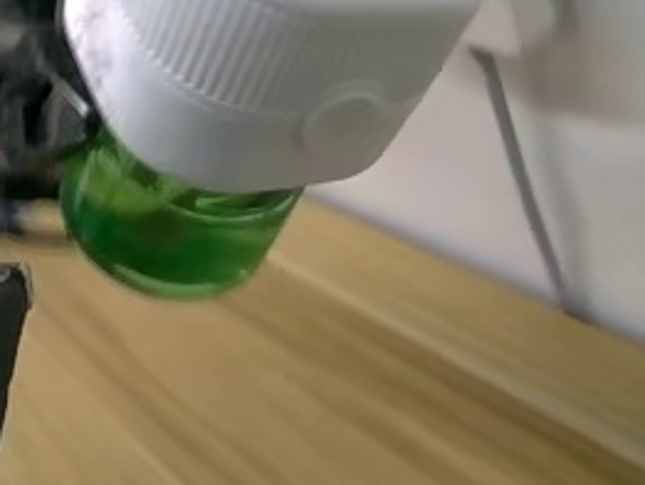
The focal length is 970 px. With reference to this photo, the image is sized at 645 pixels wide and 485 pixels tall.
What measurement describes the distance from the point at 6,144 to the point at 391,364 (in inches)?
11.67

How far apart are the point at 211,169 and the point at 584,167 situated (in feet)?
1.178

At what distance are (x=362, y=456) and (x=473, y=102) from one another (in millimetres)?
184

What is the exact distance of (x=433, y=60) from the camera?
127 mm

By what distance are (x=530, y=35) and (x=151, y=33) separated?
0.286 m

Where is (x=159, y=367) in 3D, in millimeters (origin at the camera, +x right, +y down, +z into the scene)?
(-94, 72, 563)

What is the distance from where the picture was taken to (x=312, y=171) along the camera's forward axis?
132 mm

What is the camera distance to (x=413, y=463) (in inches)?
17.70

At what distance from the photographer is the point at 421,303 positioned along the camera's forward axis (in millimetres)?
528

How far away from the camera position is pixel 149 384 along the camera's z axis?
1.817 ft

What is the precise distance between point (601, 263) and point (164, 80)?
16.28 inches

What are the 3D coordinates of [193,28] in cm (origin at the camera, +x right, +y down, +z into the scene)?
(-1.5, -2.5, 11.2)

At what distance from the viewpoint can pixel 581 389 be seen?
1.476 feet

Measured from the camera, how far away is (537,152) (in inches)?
18.83

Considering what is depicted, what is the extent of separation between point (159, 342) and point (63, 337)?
7.9 cm

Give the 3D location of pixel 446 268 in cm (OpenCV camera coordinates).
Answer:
(6.8, 1.4, 54.1)

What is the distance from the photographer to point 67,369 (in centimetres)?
59.0

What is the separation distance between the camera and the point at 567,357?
0.466 metres
